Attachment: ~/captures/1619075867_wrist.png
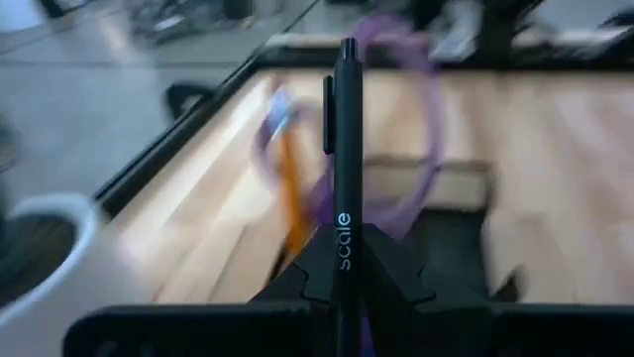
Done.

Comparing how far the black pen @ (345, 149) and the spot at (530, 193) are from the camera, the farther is the spot at (530, 193).
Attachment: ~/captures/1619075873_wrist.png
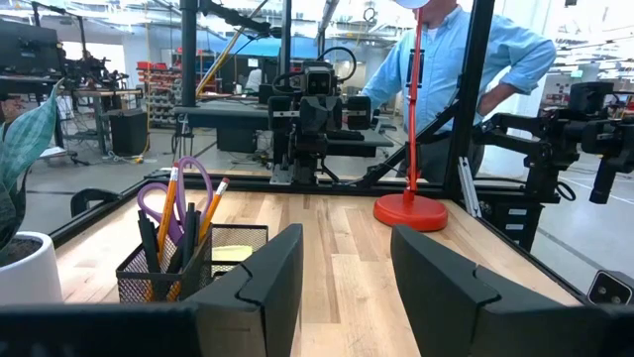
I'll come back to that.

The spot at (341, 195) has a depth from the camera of 70 centimeters.
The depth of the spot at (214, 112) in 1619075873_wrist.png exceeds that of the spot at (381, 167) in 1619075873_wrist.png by 35 centimeters.
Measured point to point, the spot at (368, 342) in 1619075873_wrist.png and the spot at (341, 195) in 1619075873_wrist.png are 41 centimeters apart.
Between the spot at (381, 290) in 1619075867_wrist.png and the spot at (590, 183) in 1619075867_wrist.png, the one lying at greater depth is the spot at (590, 183) in 1619075867_wrist.png.
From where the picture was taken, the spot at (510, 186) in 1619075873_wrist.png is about 80 centimeters away.
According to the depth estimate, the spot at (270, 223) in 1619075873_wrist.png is 54 centimeters from the camera.
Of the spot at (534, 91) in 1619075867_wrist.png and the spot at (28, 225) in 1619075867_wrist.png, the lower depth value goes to the spot at (28, 225) in 1619075867_wrist.png.
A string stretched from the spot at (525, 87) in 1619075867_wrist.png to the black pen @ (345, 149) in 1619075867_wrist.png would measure 46 centimeters.
